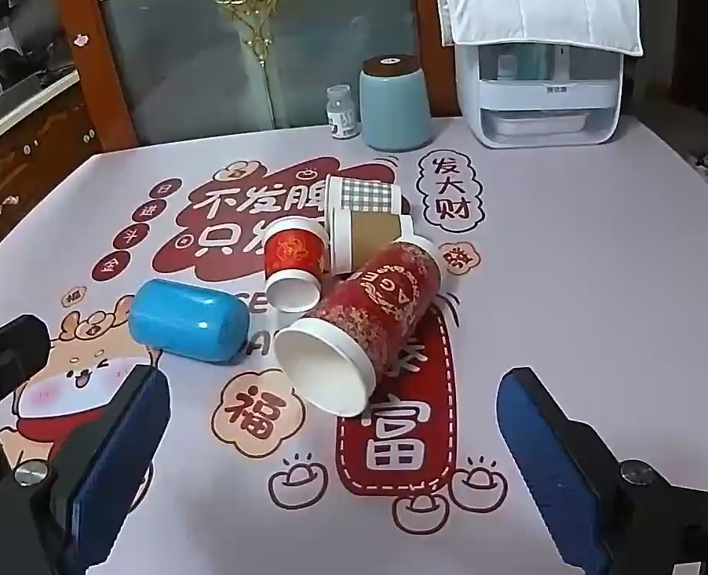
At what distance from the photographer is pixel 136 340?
443 millimetres

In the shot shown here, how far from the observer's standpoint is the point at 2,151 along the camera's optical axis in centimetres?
139.4

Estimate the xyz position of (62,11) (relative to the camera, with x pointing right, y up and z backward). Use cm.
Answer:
(-58.8, 54.9, -72.1)

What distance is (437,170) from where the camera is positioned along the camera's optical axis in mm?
686

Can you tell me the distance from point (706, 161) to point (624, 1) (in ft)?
6.86

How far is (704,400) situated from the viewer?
0.34 meters

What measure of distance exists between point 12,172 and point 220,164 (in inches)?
49.81

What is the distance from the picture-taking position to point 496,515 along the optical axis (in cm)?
30.7

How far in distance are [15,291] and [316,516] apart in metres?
0.55

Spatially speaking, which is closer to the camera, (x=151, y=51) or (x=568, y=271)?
(x=568, y=271)

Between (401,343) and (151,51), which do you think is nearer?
(401,343)

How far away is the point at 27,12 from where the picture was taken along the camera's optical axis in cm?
178.3

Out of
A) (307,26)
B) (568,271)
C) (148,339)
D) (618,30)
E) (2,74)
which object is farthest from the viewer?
(2,74)

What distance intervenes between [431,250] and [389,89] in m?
0.35

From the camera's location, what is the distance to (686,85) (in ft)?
8.57

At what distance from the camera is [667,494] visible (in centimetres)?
7.1

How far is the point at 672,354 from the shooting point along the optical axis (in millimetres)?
385

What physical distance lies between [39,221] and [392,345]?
703 mm

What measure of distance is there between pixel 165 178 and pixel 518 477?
0.72 meters

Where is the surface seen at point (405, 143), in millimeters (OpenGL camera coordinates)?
(83, 228, -738)

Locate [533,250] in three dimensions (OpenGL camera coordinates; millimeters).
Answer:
(206, 40, -524)

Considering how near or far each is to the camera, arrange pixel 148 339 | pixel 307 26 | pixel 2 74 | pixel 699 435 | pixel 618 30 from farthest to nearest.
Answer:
pixel 2 74 → pixel 307 26 → pixel 618 30 → pixel 148 339 → pixel 699 435

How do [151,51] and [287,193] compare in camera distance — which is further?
[151,51]
